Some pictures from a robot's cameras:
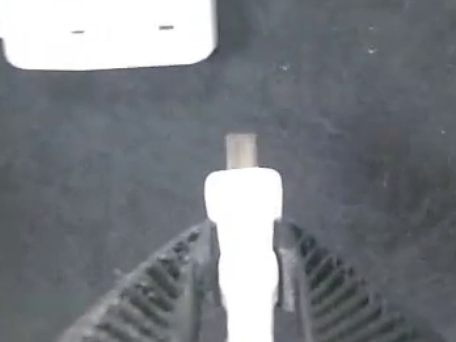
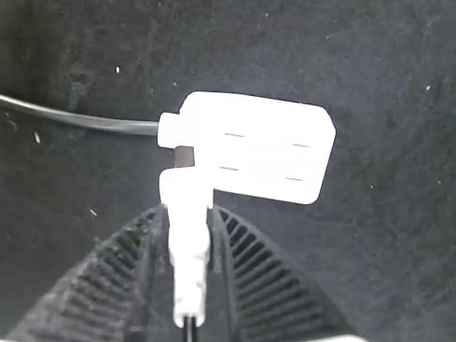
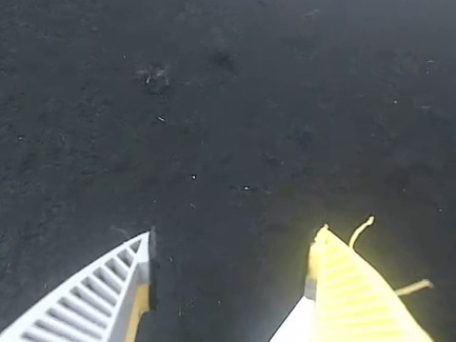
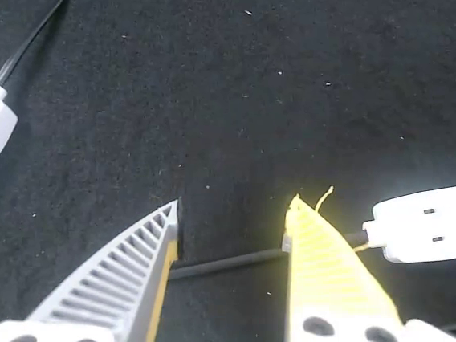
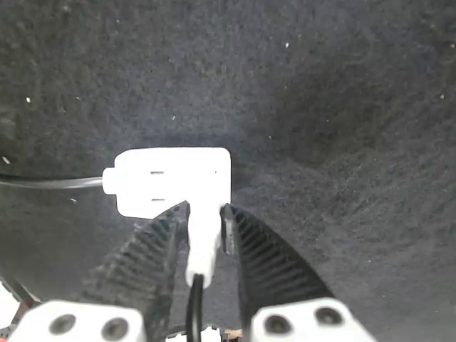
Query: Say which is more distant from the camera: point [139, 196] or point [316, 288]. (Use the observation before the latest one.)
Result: Between point [139, 196] and point [316, 288], the more distant from the lens is point [139, 196].
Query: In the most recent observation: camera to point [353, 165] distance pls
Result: Point [353, 165] lies at roughly 147 mm from the camera.
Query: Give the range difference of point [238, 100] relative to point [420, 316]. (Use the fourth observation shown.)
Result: Point [238, 100] is farther from the camera than point [420, 316] by 34 mm.
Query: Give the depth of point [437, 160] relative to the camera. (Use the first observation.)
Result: The z-distance from the camera to point [437, 160] is 169 mm.
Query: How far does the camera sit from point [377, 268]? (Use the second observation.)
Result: The picture puts point [377, 268] at a depth of 176 mm.
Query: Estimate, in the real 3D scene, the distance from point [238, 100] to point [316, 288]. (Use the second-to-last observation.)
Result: The distance separating point [238, 100] and point [316, 288] is roughly 139 mm.
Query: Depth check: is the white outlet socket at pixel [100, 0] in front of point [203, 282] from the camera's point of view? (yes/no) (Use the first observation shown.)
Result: no
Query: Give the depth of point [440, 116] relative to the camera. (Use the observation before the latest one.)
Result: The distance between the lens and point [440, 116] is 205 mm.
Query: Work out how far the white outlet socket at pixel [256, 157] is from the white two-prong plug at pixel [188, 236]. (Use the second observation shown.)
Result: The direct distance between the white outlet socket at pixel [256, 157] and the white two-prong plug at pixel [188, 236] works out to 36 mm.
